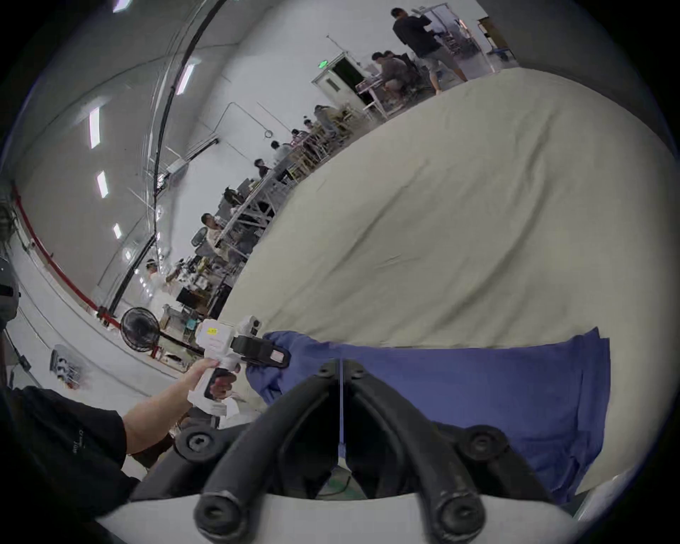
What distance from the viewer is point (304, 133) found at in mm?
4401

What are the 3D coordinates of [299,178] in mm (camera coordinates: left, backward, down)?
(1104, -5100, -2576)

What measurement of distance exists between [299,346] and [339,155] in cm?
124.7

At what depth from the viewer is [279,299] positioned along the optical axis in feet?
1.891

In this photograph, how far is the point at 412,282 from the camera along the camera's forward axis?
0.290 metres

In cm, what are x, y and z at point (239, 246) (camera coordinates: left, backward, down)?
(137.9, -254.0, -35.2)

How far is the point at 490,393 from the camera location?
13.2 cm

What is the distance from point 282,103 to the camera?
524.9 centimetres

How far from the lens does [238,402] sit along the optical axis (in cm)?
50.5

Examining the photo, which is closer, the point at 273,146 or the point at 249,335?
the point at 249,335

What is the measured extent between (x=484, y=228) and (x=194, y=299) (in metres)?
4.001

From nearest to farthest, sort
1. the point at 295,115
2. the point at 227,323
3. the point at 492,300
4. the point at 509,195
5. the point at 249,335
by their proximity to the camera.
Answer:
the point at 492,300 → the point at 509,195 → the point at 249,335 → the point at 227,323 → the point at 295,115

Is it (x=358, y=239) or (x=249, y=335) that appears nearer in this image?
(x=249, y=335)

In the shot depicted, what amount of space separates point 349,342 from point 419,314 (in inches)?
4.77

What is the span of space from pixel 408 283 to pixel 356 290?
104 millimetres

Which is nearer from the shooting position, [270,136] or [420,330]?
[420,330]

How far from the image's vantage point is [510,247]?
7.81 inches

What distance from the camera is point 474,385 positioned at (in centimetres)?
15.6

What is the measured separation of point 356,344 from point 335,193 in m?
0.629

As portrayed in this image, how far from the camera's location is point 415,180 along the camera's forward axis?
1.410ft

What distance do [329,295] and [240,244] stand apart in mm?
2538

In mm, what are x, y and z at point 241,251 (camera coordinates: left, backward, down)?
(1353, -2560, -279)

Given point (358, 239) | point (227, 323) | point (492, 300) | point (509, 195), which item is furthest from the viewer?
point (227, 323)
